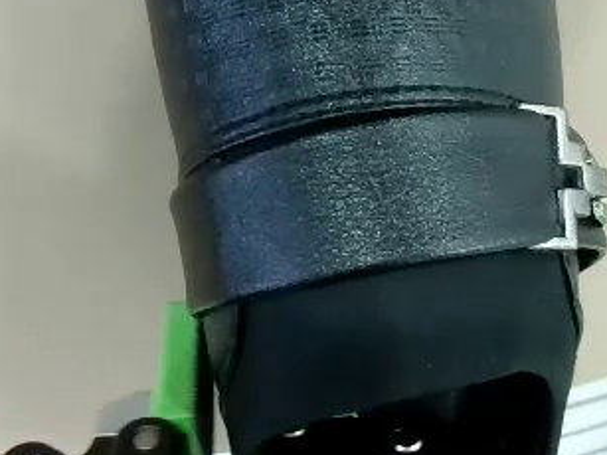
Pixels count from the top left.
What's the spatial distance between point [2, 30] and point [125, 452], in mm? I get 114 millimetres.
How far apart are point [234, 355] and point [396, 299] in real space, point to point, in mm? My estimate is 25 millimetres.
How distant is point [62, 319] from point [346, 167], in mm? Roughly 140 millimetres.
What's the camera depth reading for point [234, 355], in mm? Approximately 107 millimetres.
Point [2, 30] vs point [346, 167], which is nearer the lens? Point [346, 167] is closer.
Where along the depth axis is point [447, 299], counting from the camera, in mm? The depth is 103 millimetres.
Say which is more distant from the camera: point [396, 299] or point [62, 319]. Point [62, 319] is further away.
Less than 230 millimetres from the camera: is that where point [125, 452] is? yes
